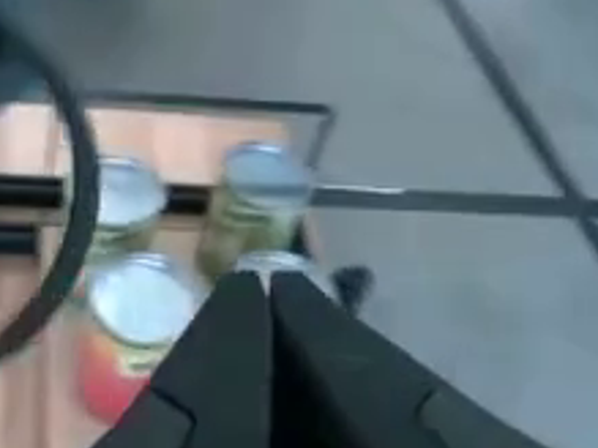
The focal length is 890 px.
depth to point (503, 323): 82.1 in
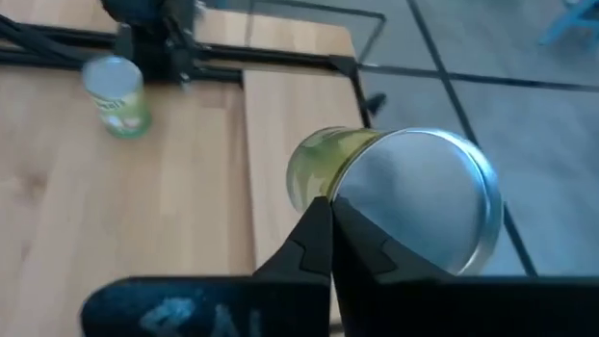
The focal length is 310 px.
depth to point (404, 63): 83.3 in
